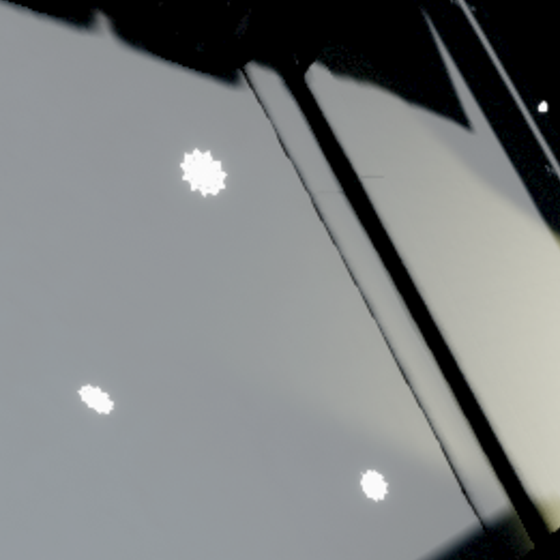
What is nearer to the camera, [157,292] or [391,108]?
[157,292]

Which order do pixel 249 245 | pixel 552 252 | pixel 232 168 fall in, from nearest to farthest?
pixel 249 245
pixel 232 168
pixel 552 252

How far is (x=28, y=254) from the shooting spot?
13.5 feet

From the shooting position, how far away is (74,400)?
3715 millimetres

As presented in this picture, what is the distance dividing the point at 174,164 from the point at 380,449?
252 cm

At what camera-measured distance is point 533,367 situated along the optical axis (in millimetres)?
6173

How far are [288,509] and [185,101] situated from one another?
3.27 m

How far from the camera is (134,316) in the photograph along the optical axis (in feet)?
14.0

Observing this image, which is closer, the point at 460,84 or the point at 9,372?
the point at 9,372

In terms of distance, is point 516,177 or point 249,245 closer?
point 249,245

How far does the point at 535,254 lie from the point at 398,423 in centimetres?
323

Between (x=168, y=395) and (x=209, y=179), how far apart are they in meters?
1.84

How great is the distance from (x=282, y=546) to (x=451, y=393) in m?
2.28

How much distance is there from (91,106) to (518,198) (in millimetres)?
4796

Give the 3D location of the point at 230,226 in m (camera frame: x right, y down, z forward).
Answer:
(-0.35, -0.35, 5.25)

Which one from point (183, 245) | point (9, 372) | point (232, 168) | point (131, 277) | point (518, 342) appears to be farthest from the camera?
point (518, 342)

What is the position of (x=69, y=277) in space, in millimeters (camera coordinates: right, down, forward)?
(-1218, 17, 4177)

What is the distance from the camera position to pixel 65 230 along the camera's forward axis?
436cm

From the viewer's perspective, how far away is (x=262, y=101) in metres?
6.30

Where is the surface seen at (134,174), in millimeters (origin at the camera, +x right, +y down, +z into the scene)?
(-969, -656, 4964)

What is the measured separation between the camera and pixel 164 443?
3864 millimetres

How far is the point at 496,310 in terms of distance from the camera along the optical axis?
6.34 metres

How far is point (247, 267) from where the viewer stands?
16.8ft
